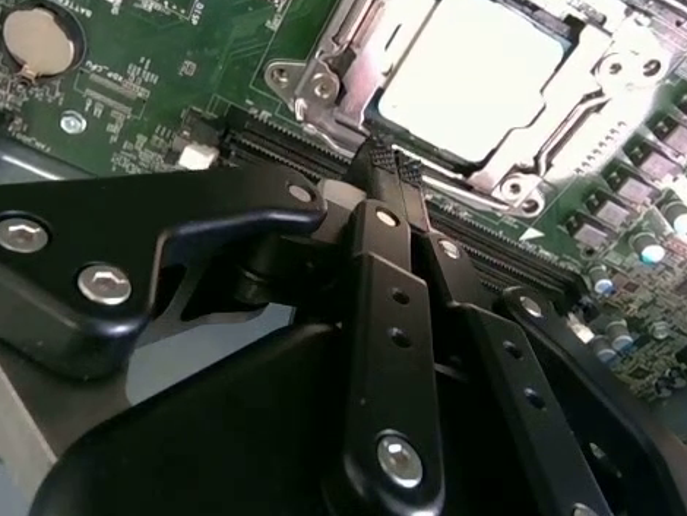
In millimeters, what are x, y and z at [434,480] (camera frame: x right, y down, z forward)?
(10, 24, 65)

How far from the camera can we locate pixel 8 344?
0.071 meters

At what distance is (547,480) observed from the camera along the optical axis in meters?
0.070

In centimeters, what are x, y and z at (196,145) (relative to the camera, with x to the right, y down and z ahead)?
(-4.4, -3.3, 17.0)

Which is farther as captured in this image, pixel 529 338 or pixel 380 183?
pixel 380 183

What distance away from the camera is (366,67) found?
0.161 m

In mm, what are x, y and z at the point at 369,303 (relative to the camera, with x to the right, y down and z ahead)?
(4, 7, 88)

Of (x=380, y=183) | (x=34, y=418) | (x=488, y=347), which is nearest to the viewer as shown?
(x=34, y=418)

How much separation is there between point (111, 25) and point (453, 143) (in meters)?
0.107

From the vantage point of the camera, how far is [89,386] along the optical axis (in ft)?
0.234

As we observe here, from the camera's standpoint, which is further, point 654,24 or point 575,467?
point 654,24

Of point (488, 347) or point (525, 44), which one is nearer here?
point (488, 347)

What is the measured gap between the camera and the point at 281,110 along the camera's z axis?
17.8cm

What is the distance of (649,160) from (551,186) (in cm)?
3.0

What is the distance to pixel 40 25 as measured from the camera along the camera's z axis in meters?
0.157

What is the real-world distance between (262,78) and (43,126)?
7.5cm

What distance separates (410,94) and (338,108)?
0.84 inches

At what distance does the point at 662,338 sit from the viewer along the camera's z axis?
0.232 metres

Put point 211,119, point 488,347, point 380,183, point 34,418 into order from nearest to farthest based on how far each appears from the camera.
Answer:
1. point 34,418
2. point 488,347
3. point 380,183
4. point 211,119

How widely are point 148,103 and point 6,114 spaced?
47mm

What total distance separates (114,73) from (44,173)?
0.141 feet

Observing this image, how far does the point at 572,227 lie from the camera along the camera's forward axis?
0.199 meters

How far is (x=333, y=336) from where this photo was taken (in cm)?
8.9
